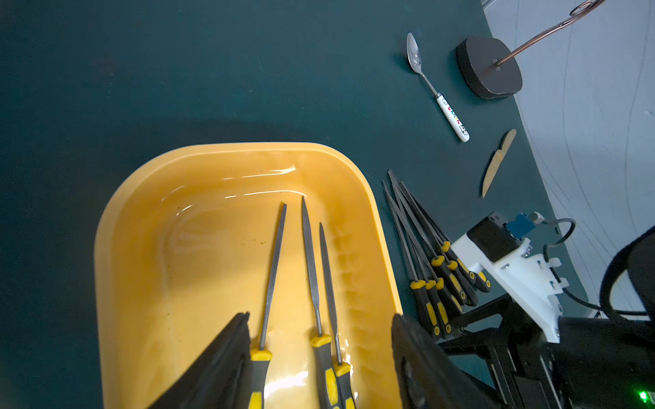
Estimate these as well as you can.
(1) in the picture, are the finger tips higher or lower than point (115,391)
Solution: Higher.
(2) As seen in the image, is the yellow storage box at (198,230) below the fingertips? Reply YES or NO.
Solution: NO.
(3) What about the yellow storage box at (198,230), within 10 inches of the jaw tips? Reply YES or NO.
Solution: YES.
